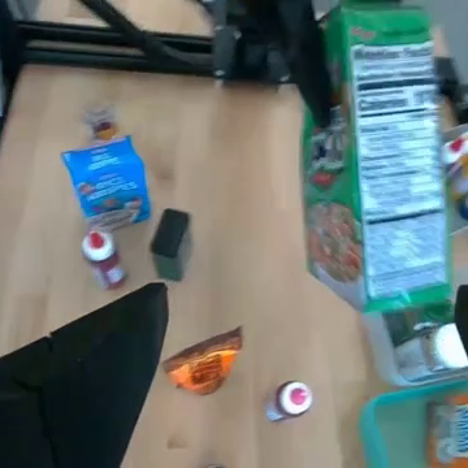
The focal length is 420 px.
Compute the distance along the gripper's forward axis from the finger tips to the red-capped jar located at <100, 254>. roughly 0.298 m
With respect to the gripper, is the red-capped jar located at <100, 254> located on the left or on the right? left
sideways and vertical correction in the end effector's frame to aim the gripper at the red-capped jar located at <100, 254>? 0.191 m left, then 0.118 m down
